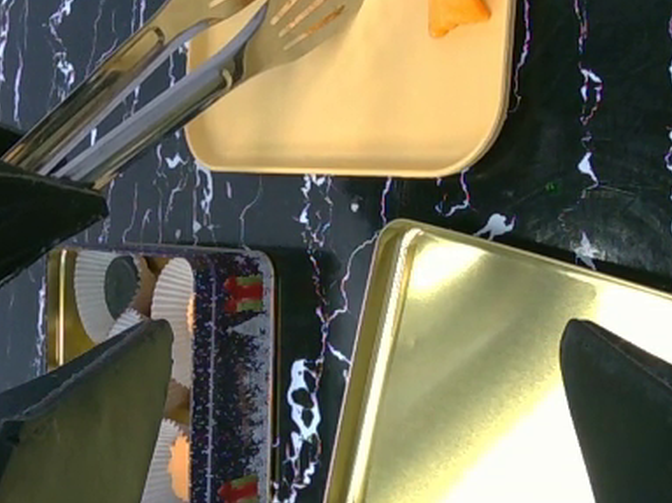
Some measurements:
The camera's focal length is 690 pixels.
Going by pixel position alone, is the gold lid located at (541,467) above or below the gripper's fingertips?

The gold lid located at (541,467) appears below the gripper's fingertips in the 2D image.

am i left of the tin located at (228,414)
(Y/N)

N

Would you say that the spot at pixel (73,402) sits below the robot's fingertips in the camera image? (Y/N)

Y.

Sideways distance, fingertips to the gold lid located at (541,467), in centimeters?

Probably 7.2 cm right.

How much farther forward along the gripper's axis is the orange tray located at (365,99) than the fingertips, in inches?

Close to 7.7 in.

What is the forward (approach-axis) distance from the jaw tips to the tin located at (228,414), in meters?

Something like 0.085 m.

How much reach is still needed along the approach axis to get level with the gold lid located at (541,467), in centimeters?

The gold lid located at (541,467): 3.1 cm.

